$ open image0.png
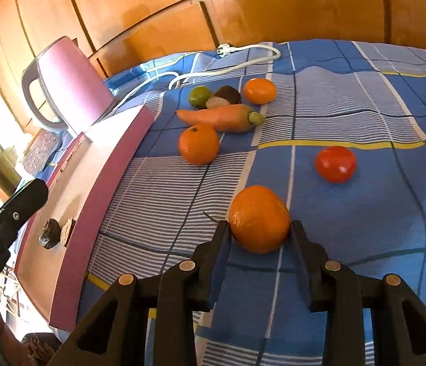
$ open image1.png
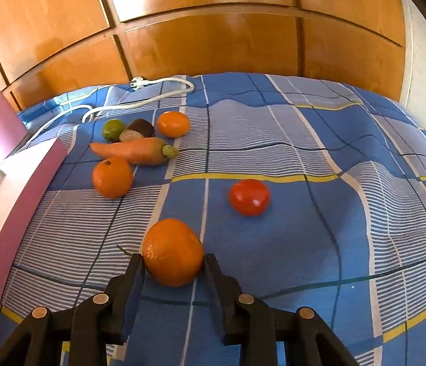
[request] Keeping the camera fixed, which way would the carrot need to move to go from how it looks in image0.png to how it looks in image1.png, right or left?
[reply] Left
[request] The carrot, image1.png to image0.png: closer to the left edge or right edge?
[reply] Right edge
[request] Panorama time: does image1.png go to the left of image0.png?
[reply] No
